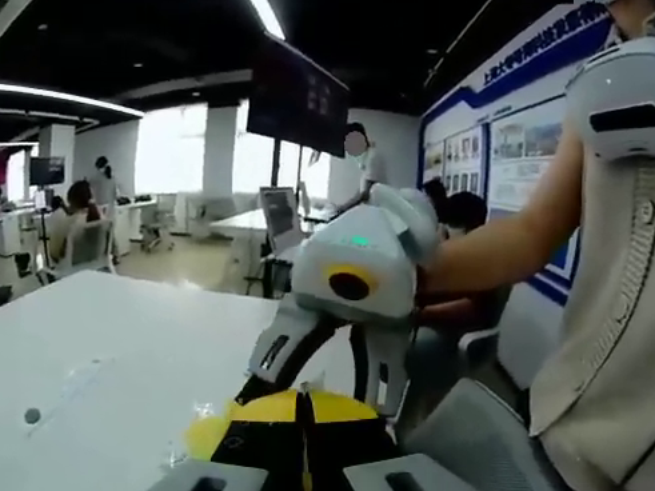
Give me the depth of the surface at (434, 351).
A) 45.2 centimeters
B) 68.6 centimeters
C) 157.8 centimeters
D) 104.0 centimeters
D)
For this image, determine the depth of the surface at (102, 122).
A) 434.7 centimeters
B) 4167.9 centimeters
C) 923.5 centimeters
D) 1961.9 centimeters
A)
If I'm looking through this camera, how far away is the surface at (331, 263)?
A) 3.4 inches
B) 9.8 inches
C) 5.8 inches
C)
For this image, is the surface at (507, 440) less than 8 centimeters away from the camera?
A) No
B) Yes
A)
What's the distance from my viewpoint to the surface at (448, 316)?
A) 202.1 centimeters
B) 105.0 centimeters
B)
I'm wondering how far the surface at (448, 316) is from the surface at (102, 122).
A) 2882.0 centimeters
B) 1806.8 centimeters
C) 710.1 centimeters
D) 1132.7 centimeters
C)
